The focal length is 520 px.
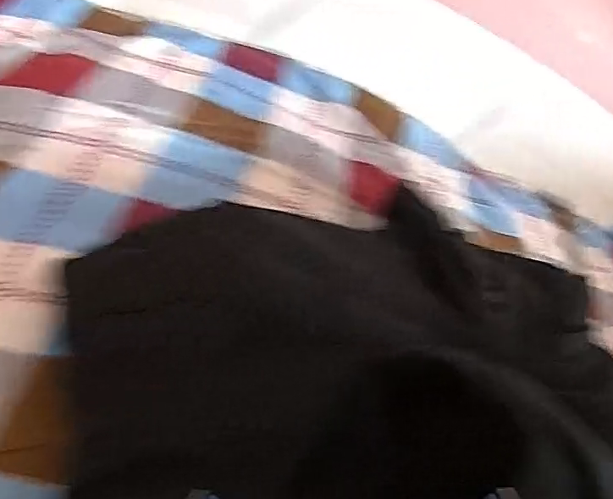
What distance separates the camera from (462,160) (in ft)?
2.046

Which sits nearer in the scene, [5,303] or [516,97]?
[5,303]

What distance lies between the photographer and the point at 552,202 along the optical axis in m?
0.684

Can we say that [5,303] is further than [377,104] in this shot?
No

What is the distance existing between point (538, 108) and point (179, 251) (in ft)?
1.785

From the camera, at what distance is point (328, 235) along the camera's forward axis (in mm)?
325

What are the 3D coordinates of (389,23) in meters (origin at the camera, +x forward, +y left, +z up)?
(0.572, -0.091, 0.272)

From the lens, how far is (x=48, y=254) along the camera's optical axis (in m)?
0.276

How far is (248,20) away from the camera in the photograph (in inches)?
22.54

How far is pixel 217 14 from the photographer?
567 mm

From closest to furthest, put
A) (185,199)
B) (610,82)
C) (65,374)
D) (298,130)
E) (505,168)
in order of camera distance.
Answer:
(65,374) → (185,199) → (298,130) → (610,82) → (505,168)

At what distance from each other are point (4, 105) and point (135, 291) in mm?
223

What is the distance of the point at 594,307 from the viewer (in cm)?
57.5

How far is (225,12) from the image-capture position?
0.566 metres

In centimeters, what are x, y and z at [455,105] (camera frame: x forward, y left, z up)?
(63.1, -18.3, 18.9)

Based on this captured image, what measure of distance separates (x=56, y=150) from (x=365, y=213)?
0.260 meters

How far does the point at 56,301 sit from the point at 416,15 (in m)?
0.503

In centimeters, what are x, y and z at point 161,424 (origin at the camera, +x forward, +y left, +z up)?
(18.4, 5.6, -6.4)

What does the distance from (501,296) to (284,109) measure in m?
0.278

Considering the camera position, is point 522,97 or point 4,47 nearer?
point 4,47

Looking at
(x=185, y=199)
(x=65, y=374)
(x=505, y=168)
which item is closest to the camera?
(x=65, y=374)

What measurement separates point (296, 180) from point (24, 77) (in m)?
0.247

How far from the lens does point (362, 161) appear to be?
0.511 metres
